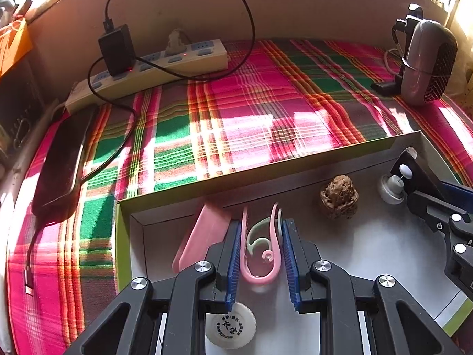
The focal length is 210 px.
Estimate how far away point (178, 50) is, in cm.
25.2
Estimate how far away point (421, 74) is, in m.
0.19
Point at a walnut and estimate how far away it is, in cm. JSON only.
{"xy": [338, 196], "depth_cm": 11.9}
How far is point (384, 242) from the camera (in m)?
0.13
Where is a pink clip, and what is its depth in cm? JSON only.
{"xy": [271, 256], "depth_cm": 10.5}
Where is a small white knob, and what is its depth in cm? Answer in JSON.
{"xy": [405, 171], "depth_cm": 13.0}
